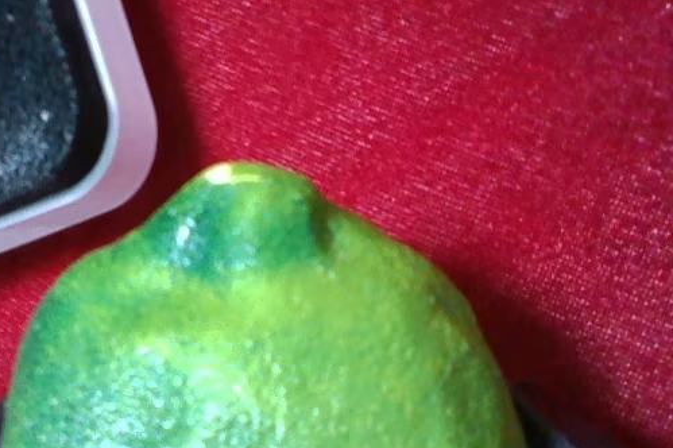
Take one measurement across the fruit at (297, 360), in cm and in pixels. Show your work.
Real size ≈ 5.1 cm
Edges: (18, 360), (492, 360)
Size in pixels = 492 - 18 = 474 px
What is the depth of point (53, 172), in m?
0.125
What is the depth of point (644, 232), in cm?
12.7
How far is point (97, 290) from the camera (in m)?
0.086
